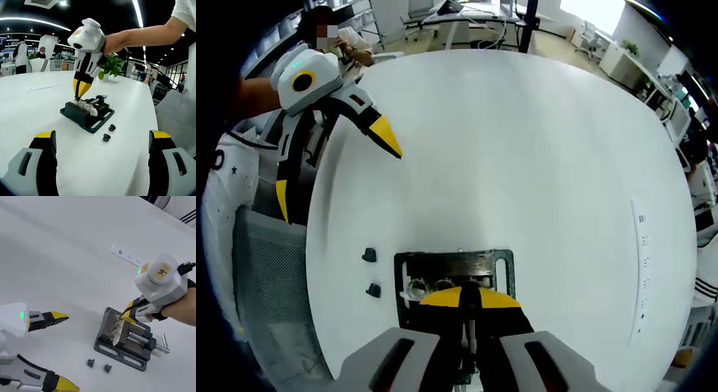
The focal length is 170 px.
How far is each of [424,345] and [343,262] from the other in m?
0.21

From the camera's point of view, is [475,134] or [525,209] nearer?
[525,209]

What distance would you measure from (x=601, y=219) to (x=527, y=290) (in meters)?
0.15

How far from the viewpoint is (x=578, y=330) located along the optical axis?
154 mm

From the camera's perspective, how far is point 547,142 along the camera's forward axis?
0.23 metres

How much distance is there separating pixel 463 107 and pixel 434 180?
14.2 cm

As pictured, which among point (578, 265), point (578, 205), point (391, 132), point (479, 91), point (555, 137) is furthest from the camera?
point (479, 91)

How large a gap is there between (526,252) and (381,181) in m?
0.21

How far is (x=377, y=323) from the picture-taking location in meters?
0.16

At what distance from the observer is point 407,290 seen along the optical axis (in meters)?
0.13

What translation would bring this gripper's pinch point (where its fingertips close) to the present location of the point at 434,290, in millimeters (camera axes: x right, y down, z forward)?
(-31, 10, 8)

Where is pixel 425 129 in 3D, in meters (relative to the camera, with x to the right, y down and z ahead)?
(-0.062, -0.117, 0.240)

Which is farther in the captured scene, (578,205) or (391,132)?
(578,205)

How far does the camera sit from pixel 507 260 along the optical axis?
0.18 metres

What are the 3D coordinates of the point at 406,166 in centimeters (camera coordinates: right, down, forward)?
(-8.0, -5.3, 22.2)

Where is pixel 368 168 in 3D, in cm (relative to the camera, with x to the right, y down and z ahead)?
(-14.3, -5.6, 22.3)

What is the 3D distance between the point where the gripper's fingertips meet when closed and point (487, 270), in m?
0.02

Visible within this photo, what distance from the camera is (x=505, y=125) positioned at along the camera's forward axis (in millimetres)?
242

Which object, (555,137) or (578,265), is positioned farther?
(555,137)

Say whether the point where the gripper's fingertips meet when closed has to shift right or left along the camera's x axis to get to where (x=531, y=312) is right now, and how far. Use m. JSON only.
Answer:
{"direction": "right", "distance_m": 0.074}

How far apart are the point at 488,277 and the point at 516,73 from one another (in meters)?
0.40

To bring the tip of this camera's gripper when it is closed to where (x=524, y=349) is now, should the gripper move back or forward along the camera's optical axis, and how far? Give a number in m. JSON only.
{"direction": "back", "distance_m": 0.081}

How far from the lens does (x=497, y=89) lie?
269 mm

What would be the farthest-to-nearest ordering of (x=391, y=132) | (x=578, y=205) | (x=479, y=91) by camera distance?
(x=479, y=91), (x=578, y=205), (x=391, y=132)

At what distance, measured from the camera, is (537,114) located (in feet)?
0.82

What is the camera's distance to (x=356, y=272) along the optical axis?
18.1cm

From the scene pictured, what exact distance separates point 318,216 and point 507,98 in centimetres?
38.1
